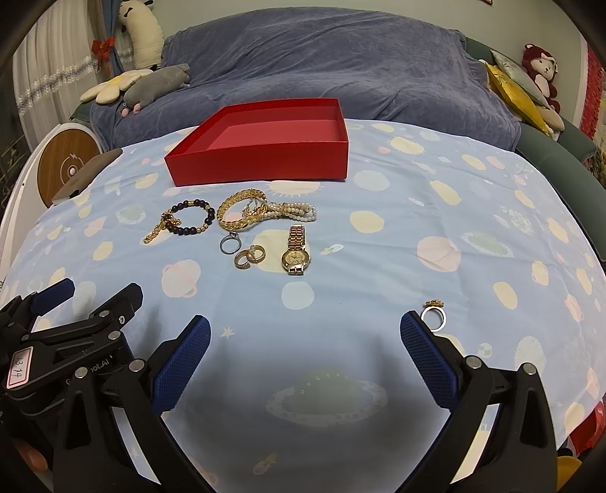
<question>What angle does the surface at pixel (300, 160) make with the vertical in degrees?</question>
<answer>1</answer>
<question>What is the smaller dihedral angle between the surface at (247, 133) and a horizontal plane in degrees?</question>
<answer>1</answer>
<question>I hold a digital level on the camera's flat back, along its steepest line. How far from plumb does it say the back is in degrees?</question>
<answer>49</answer>
